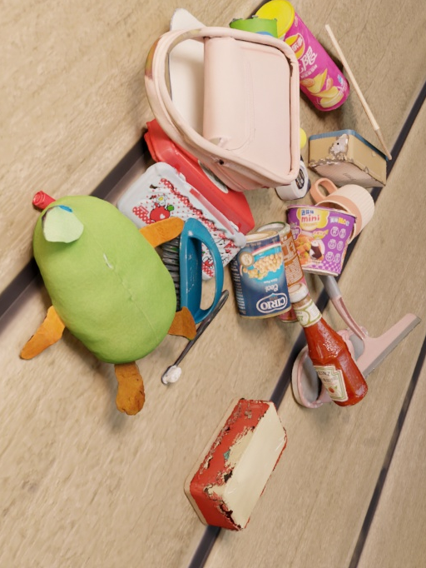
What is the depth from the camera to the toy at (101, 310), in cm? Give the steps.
Opposite edges: (117, 209), (119, 410)
Actual span parallel to the image plane ≈ 20.9 cm
Span in pixels = √((119 − 117)² + (410 − 209)²) = 201 px
Focal length ≈ 760 px
Distance = focal length × actual span / span in pixels = 760 × 20.9 / 201 = 79.0 cm
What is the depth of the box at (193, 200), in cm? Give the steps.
Opposite edges: (143, 135), (253, 227)
Actual span parallel to the image plane ≈ 17.9 cm
Span in pixels = √((253 − 143)² + (227 − 135)²) = 143 px
Distance = focal length × actual span / span in pixels = 760 × 17.9 / 143 = 95.1 cm
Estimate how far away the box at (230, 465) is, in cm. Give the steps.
Opposite edges: (268, 401), (207, 525)
Actual span parallel to the image plane ≈ 18.4 cm
Span in pixels = √((268 − 207)² + (525 − 401)²) = 138 px
Distance = focal length × actual span / span in pixels = 760 × 18.4 / 138 = 101.3 cm
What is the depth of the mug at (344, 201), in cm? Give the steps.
Opposite edges: (319, 178), (368, 223)
Actual span parallel to the image plane ≈ 11.3 cm
Span in pixels = √((368 − 319)² + (223 − 178)²) = 67 px
Distance = focal length × actual span / span in pixels = 760 × 11.3 / 67 = 128.2 cm
